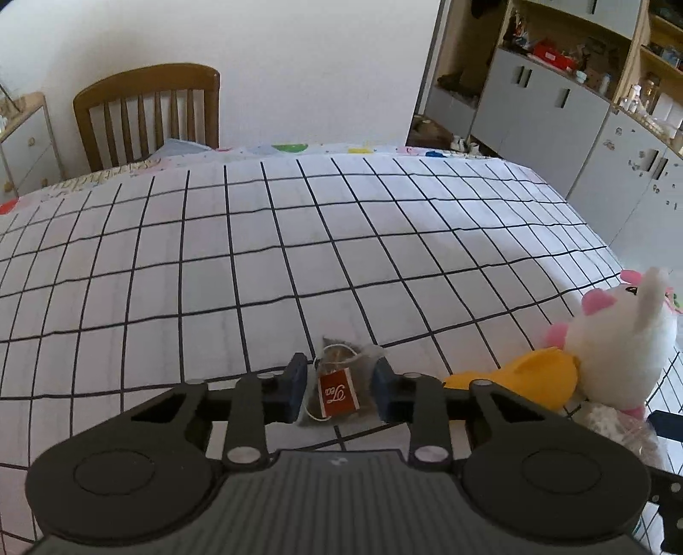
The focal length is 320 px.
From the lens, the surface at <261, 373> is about 16.8 cm away.
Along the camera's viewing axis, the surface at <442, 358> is 18.8 cm out.
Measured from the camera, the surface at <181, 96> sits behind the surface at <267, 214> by 41.8 cm.
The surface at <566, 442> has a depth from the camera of 5.2 cm.
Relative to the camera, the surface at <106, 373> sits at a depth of 14.6 cm.
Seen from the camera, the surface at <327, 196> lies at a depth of 28.3 cm.
